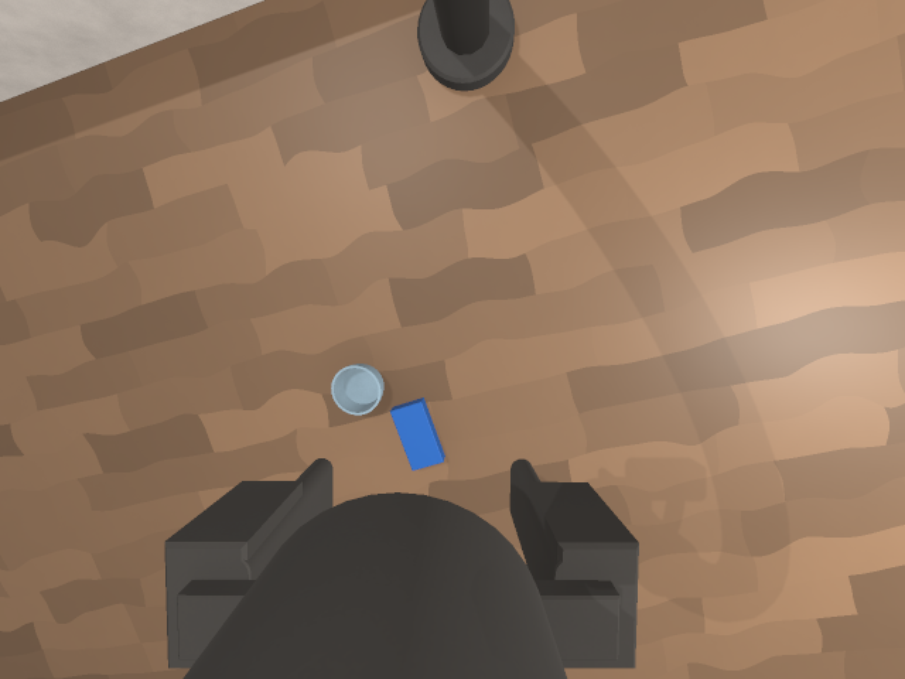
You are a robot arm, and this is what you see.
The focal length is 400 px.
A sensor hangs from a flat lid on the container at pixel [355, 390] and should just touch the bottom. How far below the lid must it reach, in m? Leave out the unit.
0.021
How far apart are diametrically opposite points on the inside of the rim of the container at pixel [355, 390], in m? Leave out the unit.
0.050
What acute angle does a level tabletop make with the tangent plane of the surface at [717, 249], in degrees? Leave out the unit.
0
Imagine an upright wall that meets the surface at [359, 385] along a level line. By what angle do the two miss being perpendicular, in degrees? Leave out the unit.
0
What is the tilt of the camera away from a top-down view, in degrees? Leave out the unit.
11
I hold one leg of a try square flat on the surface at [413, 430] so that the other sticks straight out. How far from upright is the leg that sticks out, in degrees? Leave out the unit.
0
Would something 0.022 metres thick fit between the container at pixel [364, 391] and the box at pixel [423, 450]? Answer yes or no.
no
